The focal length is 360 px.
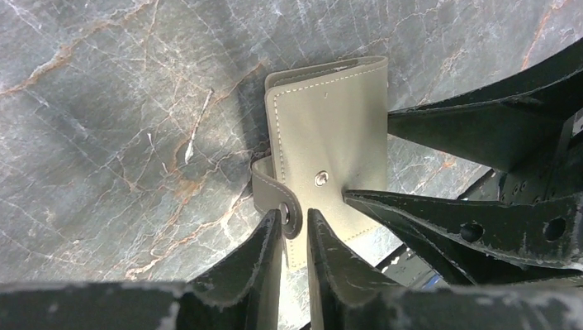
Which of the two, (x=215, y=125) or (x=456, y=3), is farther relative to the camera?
(x=456, y=3)

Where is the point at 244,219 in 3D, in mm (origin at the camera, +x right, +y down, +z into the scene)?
(-25, 29, 188)

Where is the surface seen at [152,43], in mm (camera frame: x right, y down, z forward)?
(-54, -47, 140)

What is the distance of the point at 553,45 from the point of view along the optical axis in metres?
0.323

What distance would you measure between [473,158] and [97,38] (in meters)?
0.194

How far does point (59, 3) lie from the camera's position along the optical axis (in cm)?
12.1

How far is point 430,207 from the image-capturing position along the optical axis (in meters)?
0.154

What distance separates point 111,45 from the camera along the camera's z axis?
0.133 m

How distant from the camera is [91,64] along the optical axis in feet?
0.430

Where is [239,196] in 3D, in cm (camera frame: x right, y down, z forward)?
(-2.6, 1.6, 18.3)

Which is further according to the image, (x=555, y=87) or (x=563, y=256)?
(x=555, y=87)

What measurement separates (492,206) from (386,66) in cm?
9.2

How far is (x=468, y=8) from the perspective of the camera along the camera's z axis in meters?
0.240

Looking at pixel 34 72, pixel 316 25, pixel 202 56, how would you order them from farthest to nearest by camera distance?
pixel 316 25
pixel 202 56
pixel 34 72

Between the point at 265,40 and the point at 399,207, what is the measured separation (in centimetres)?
9.9

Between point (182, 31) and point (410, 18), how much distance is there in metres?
0.138

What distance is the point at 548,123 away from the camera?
15.6 cm

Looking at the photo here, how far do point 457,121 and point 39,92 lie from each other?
0.181 metres

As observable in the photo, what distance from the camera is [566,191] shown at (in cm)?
13.3

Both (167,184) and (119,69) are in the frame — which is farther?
(167,184)

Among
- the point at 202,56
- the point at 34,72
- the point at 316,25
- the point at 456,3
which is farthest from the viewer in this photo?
the point at 456,3

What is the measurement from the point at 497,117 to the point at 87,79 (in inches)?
6.93

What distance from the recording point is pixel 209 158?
167 millimetres
